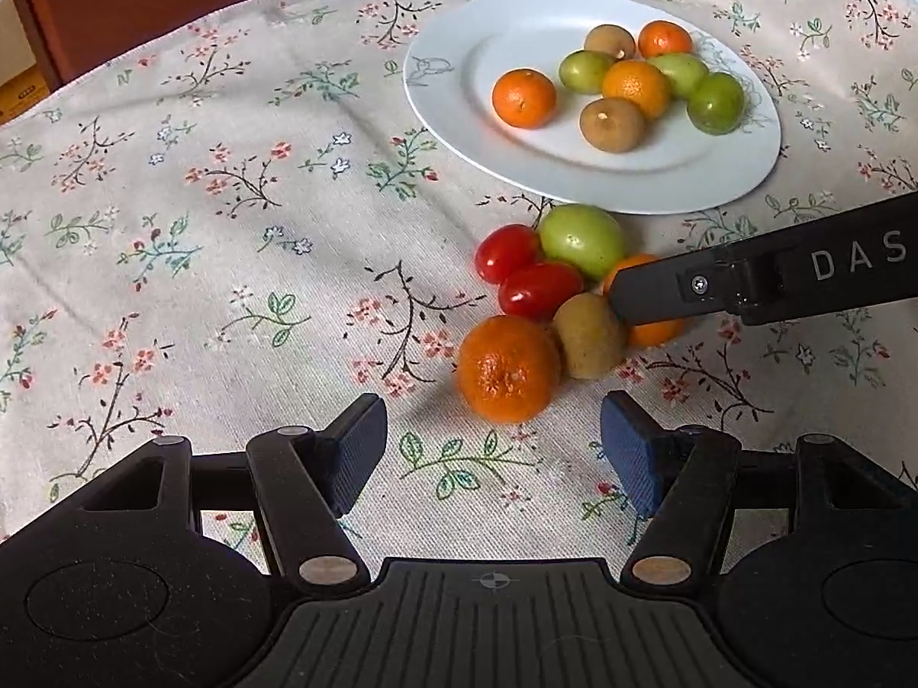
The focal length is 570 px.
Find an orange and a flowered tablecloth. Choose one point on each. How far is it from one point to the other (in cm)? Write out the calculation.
Orange: at (507, 367), depth: about 16.6 cm
Flowered tablecloth: at (189, 229), depth: about 22.1 cm
Difference in the image plane: about 14.4 cm
Depth difference = 22.1 - 16.6 = 5.5 cm
Straight-line distance = sqrt(difference in the image plane^2 + depth difference^2) = sqrt(14.4^2 + 5.5^2) = 15.4 cm
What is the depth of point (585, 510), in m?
0.162
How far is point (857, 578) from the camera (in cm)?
5.2
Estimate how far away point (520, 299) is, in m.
0.197
